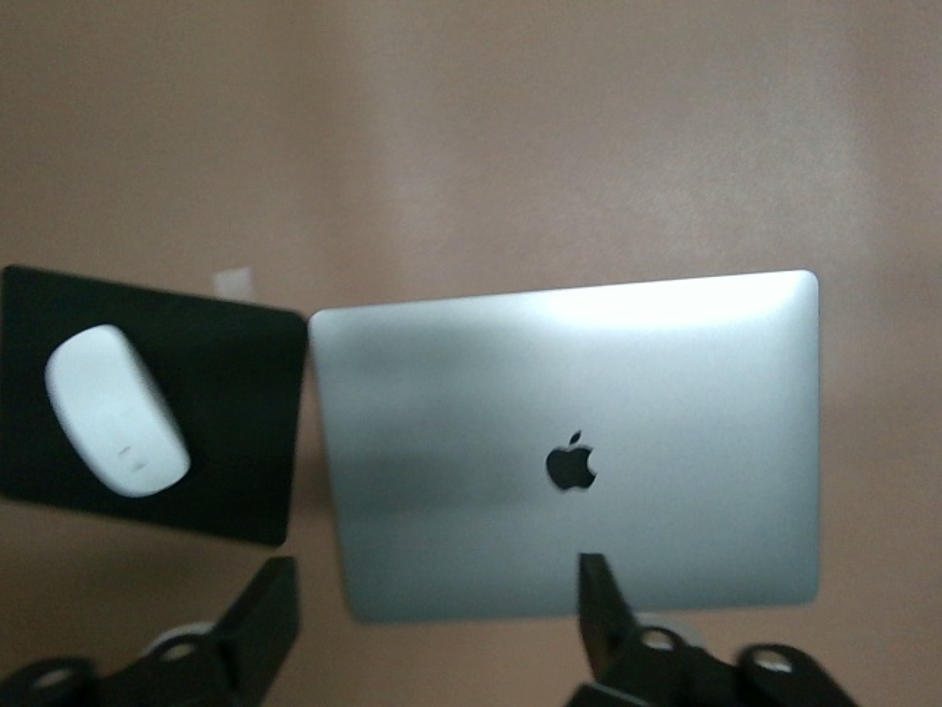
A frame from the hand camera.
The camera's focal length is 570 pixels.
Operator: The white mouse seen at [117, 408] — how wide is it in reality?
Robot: 6.1 centimeters or so.
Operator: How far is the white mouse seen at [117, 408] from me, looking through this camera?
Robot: That's 35.1 centimeters.
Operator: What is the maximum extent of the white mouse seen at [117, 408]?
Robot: That's around 11.1 centimeters.
